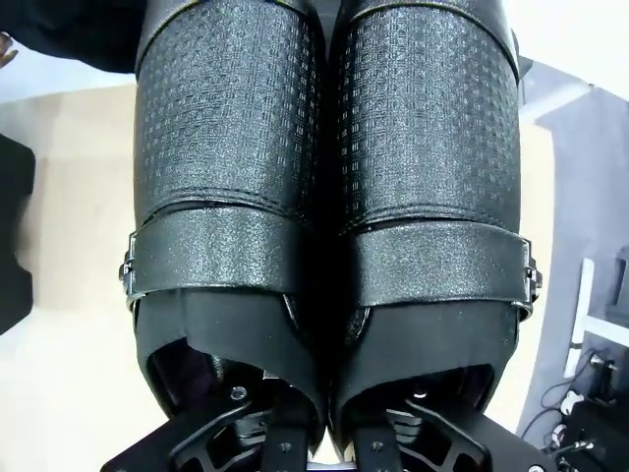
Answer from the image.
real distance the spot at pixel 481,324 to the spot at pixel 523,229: 8.7 inches
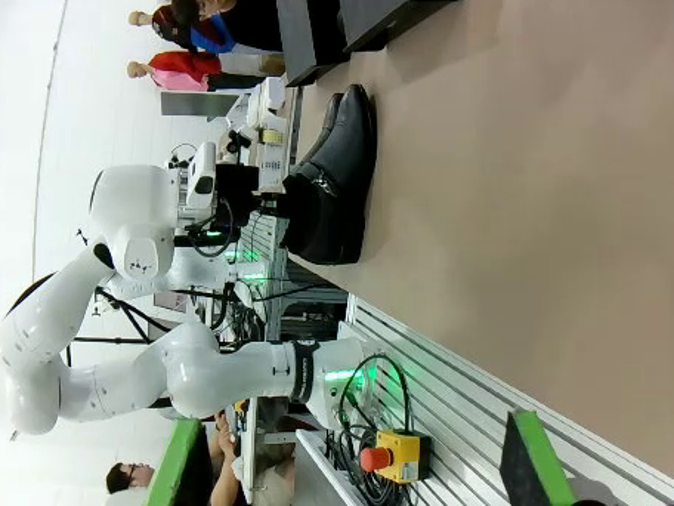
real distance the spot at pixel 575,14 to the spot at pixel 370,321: 30.8 inches
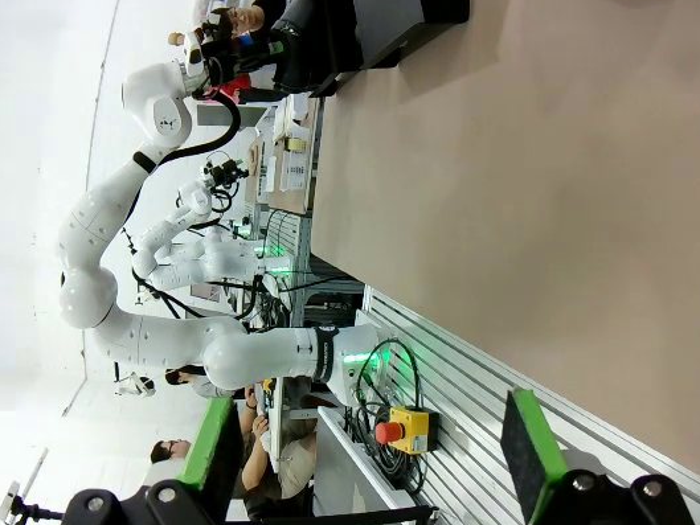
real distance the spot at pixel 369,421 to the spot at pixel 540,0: 33.9 inches
